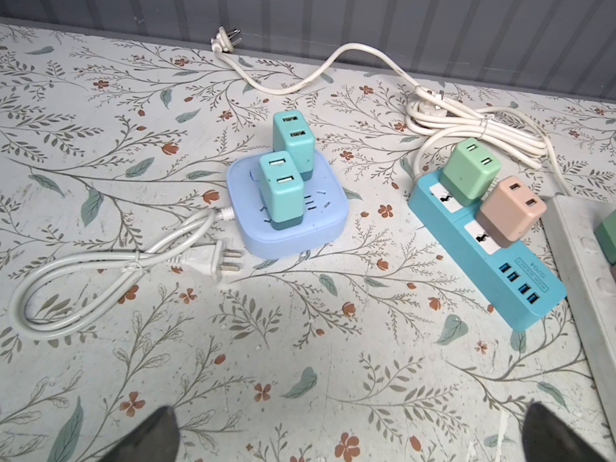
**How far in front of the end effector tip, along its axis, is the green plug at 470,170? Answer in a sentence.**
Looking down the gripper's axis, the fingertips are behind the green plug at 470,170 by 0.235m.

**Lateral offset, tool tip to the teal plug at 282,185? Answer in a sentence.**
The left/right displacement of the teal plug at 282,185 relative to the tool tip is 0.046m to the left.

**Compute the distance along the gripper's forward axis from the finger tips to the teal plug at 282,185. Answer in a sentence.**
Projected onto the approach axis, the distance from the fingertips to the teal plug at 282,185 comes to 0.180m.

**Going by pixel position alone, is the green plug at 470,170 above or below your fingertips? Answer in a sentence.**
In the picture, the green plug at 470,170 is above the fingertips.

